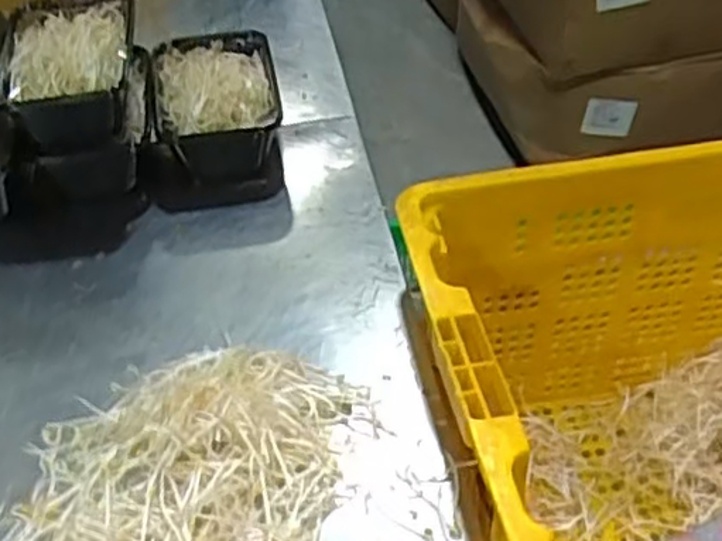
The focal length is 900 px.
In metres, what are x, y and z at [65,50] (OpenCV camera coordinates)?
(-0.264, -0.198, 0.797)

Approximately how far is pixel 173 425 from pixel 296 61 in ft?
1.671

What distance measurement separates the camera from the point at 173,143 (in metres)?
0.846

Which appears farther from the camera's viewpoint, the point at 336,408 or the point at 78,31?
the point at 78,31

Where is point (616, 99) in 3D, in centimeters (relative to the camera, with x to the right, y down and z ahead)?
(53.9, -36.1, 194.4)

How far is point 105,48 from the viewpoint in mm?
810

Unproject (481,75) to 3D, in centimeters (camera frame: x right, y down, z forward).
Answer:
(29.0, -47.2, 220.9)

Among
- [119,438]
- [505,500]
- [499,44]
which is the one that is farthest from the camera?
[499,44]

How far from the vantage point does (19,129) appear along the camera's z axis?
0.794 meters

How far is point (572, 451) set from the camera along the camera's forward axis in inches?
35.85

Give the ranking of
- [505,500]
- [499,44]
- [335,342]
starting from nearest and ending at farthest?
[505,500]
[335,342]
[499,44]

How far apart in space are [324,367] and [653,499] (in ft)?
1.221

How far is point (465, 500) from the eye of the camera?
0.629 meters

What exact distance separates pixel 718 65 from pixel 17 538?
70.93 inches

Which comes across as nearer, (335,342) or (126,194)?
(335,342)

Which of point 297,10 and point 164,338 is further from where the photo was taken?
point 297,10

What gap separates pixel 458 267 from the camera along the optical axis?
2.636 ft

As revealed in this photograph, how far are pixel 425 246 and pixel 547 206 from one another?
14.2 cm

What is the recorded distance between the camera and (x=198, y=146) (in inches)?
33.39

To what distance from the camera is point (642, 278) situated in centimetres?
86.1

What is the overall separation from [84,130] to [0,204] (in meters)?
0.115

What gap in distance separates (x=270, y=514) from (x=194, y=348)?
0.169 meters

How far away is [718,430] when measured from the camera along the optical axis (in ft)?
2.868
